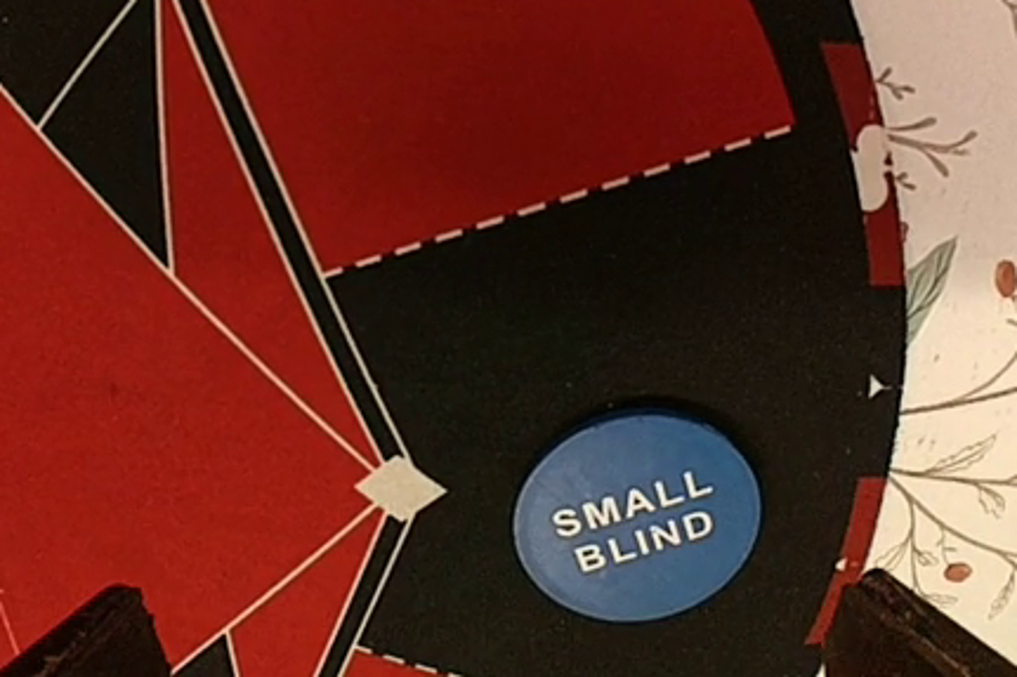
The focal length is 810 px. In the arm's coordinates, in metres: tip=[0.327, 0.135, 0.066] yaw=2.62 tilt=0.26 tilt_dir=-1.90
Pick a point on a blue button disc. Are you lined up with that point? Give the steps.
Blue button disc: pixel (635, 522)
Where the gripper would land: (507, 448)
Error right in the image ~ 0.025 m
Error up in the image ~ -0.015 m
Image right, in the arm's axes = (cos(yaw), sin(yaw)) = (cos(2.62), sin(2.62)) = (-0.867, 0.498)
Image up, in the arm's axes = (-sin(yaw), cos(yaw)) = (-0.498, -0.867)
Move = error right * image right + error up * image up = 0.025 * (-0.867, 0.498) + (-0.015) * (-0.498, -0.867) = (-0.014, 0.025) m
New position = tip + move = (0.327, 0.135) + (-0.014, 0.025) = (0.313, 0.160) m
Distance to move = sqrt((-0.014)**2 + 0.025**2) = 0.029 m
Lined up (within 0.02 m)? 0.029 >= 0.02, so no
